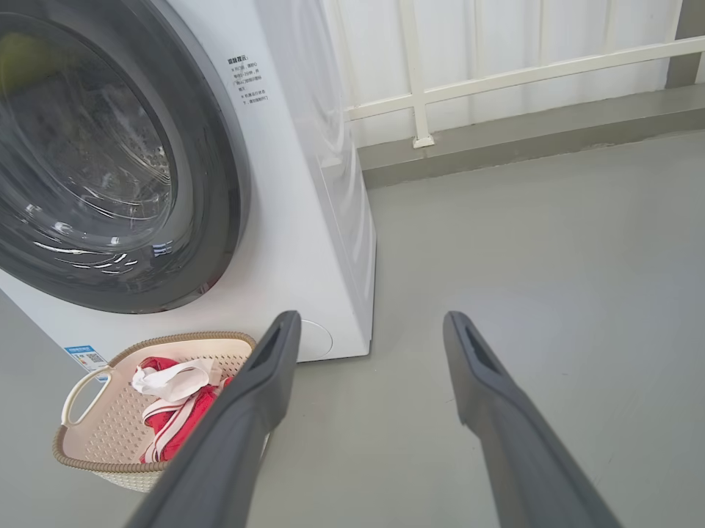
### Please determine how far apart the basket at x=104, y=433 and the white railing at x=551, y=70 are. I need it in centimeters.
My estimate is 137.2 centimeters.

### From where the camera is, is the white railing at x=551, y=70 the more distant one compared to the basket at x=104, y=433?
yes

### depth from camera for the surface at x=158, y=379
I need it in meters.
It's roughly 0.521 meters from the lens.

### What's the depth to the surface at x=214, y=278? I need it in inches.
Looks like 18.9 inches.

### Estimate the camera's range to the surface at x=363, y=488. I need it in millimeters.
Its depth is about 461 millimeters.

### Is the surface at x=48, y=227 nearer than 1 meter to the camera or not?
yes

